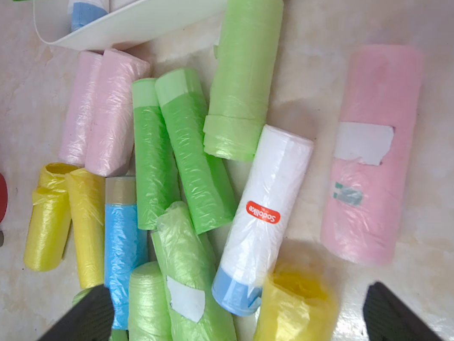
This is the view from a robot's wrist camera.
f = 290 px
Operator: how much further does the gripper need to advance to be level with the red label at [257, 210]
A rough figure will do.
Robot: Roughly 12 cm
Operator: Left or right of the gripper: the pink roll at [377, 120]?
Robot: Right
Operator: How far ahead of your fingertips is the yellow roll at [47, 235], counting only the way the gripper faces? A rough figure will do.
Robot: Roughly 22 cm
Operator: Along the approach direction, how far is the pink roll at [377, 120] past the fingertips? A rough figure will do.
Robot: Roughly 10 cm
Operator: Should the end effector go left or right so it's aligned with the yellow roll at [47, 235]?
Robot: Left
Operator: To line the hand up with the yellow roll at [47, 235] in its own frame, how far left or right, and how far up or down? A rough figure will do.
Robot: Left 25 cm / down 19 cm
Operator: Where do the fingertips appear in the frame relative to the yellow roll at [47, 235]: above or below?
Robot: Below
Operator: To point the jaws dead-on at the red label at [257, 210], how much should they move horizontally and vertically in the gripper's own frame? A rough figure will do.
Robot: Right 2 cm / down 6 cm
